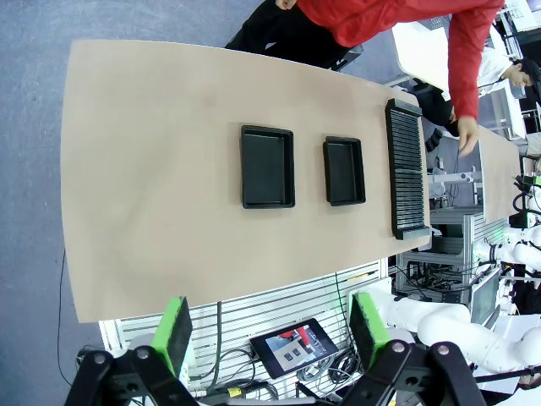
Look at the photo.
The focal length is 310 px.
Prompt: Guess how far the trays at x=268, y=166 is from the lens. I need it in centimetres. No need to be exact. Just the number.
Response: 73

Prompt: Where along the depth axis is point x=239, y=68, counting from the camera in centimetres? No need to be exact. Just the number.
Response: 69

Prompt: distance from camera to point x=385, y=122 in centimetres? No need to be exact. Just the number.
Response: 97

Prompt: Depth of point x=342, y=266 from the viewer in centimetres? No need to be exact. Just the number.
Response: 86

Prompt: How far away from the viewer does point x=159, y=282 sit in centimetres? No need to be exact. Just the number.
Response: 60

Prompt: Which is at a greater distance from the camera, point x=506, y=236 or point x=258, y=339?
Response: point x=506, y=236

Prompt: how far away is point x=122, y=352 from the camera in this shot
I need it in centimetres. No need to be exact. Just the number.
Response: 65

